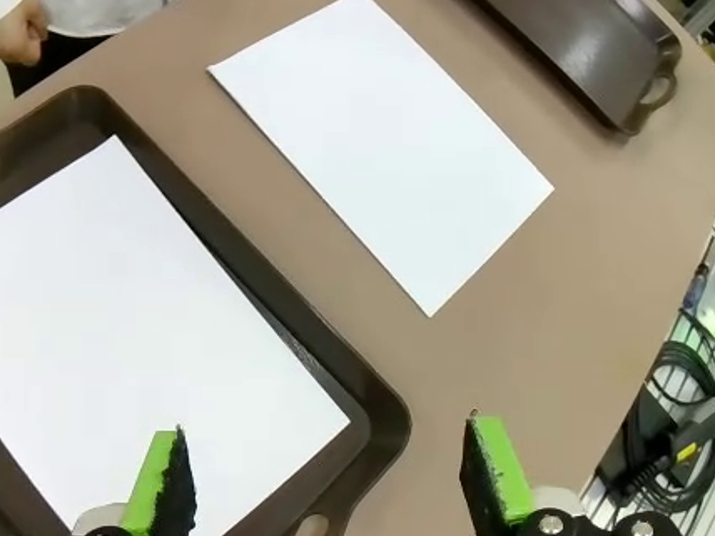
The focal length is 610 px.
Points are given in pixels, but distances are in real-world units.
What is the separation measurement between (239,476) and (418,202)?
0.927ft

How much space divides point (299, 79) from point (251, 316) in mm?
235

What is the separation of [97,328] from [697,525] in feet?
2.642

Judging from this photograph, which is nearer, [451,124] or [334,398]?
[334,398]

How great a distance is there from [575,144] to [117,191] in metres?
0.481

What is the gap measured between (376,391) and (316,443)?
0.194 feet

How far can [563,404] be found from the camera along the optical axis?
0.525m

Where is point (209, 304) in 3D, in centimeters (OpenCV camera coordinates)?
(-11.0, 2.8, 44.2)

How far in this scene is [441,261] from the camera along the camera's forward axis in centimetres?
52.9

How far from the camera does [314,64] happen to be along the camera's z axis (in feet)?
1.825

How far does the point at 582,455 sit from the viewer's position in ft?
1.689

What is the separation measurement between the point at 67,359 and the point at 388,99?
375 millimetres

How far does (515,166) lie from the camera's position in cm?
59.6

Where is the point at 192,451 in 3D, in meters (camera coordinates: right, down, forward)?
(-0.114, 0.131, 0.403)

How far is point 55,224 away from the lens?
16.57 inches

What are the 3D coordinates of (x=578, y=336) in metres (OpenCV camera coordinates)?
(0.214, 0.066, 0.555)

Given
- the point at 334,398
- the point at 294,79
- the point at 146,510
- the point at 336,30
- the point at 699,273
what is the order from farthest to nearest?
the point at 699,273 → the point at 336,30 → the point at 294,79 → the point at 334,398 → the point at 146,510

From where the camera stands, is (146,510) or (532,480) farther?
(532,480)

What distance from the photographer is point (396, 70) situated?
0.587 meters

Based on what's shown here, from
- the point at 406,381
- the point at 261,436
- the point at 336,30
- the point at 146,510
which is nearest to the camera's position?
the point at 146,510

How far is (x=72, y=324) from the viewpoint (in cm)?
40.2

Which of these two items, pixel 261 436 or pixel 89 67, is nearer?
pixel 261 436

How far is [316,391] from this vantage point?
449 millimetres
